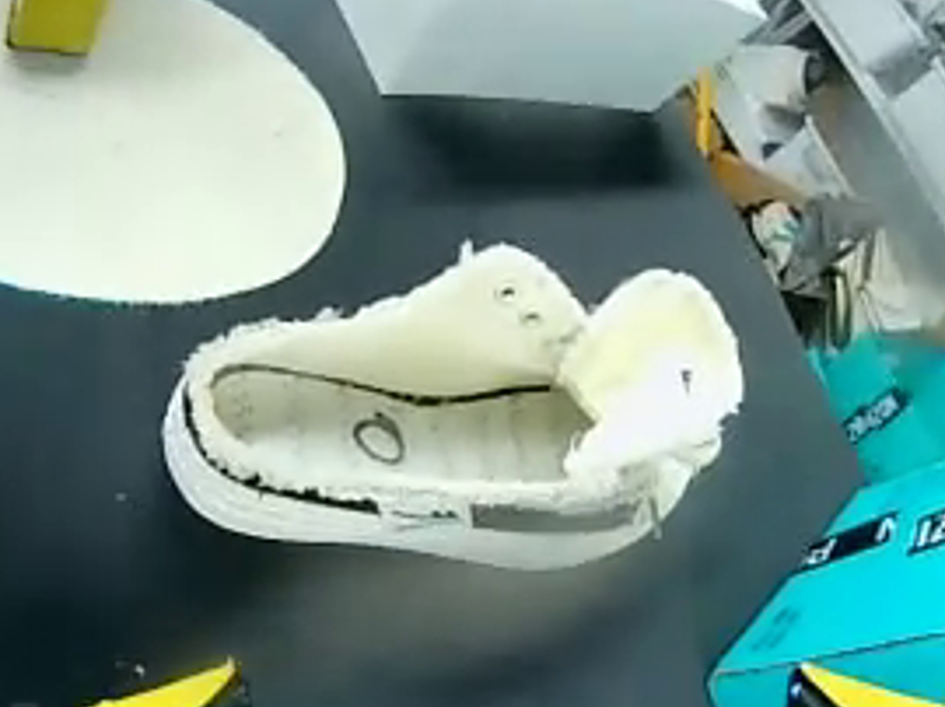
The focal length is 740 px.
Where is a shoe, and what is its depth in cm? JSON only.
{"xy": [453, 414], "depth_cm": 34.8}
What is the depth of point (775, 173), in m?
2.16
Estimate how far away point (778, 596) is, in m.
0.46
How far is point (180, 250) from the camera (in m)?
0.15
